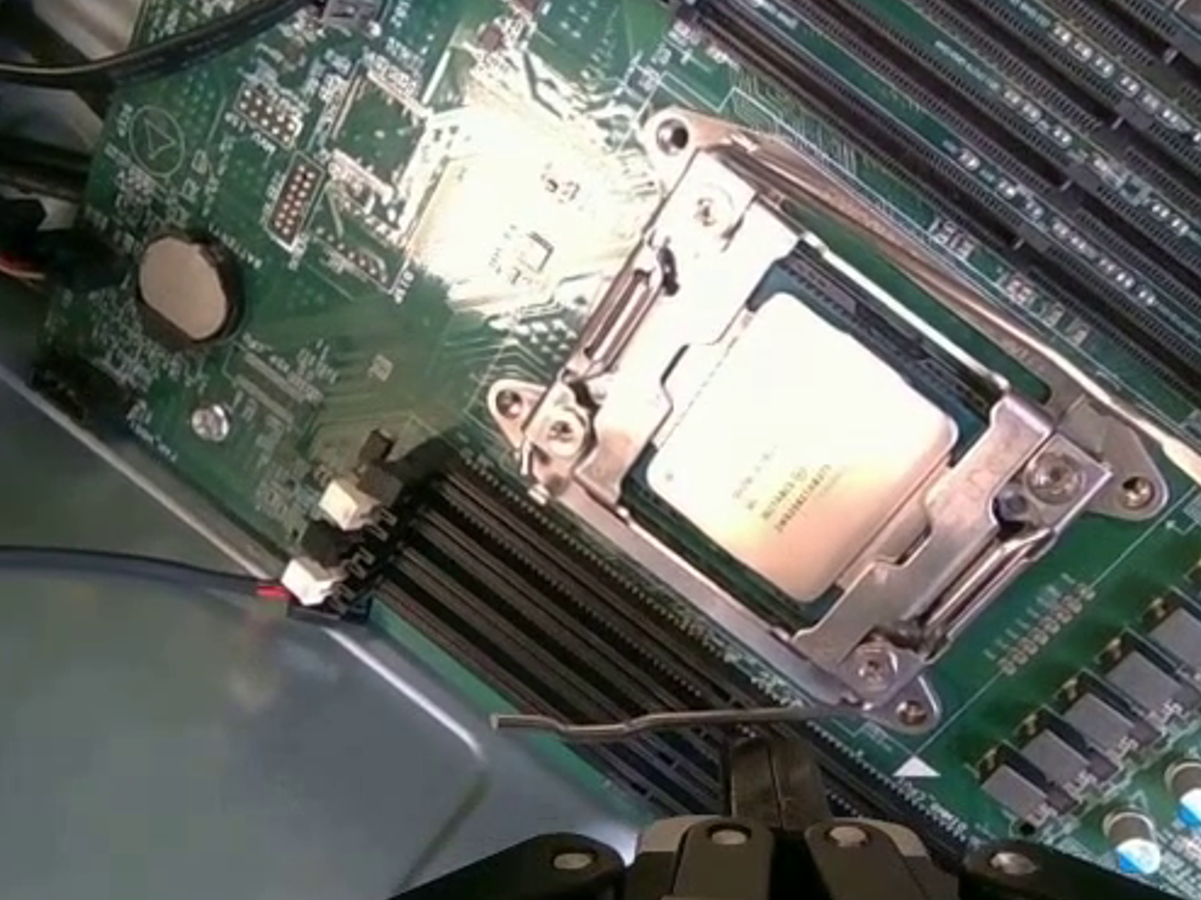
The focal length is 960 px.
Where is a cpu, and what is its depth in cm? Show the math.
Pixel: (798, 443)
Endpoints: (724, 548), (876, 355)
Size in the image = sqrt((876 - 724)^2 + (548 - 355)^2) = 246 px
True size ≈ 4.2 cm
Distance from the camera = focal length * true size / size in the image = 960 * 4.2 / 246 = 16.4 cm
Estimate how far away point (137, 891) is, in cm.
14.1
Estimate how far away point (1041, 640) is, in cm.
16.7
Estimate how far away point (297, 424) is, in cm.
19.4
